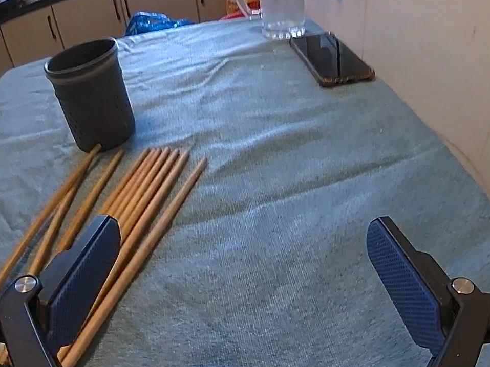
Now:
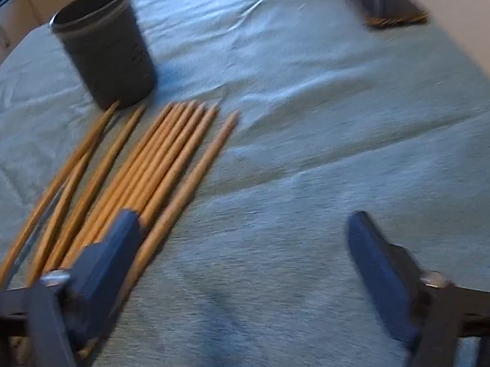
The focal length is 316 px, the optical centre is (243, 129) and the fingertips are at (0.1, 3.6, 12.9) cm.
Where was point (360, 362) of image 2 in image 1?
[320, 352]
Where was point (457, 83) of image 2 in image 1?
[397, 130]
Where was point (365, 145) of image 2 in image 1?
[315, 183]
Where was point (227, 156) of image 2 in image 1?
[198, 193]
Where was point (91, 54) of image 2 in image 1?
[78, 100]
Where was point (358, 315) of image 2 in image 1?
[313, 314]
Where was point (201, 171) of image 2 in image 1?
[177, 205]
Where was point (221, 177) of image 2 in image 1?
[194, 209]
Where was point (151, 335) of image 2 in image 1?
[138, 338]
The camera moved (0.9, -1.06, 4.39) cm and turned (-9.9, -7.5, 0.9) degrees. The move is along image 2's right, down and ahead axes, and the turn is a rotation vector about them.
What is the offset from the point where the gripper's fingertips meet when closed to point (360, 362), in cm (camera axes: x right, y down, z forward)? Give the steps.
Match in image 1: (320, 352)
Lens distortion: too large to triangulate
Estimated depth ≈ 11.2 cm
Right of the camera ≈ 5.6 cm
Down from the camera ≈ 11.2 cm
Offset = (right, down, depth) − fingertips = (5.6, 11.2, 11.2) − (0.1, 3.6, 12.9) = (5.5, 7.6, -1.7) cm
Between the fingers? no
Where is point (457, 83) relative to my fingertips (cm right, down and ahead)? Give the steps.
Match in image 1: (397, 130)
Lens distortion: too large to triangulate
Estimated depth ≈ 22.7 cm
Right of the camera ≈ 18.7 cm
Down from the camera ≈ -4.0 cm
Offset = (right, down, depth) − fingertips = (18.7, -4.0, 22.7) − (0.1, 3.6, 12.9) = (18.6, -7.6, 9.8) cm
Between the fingers? no
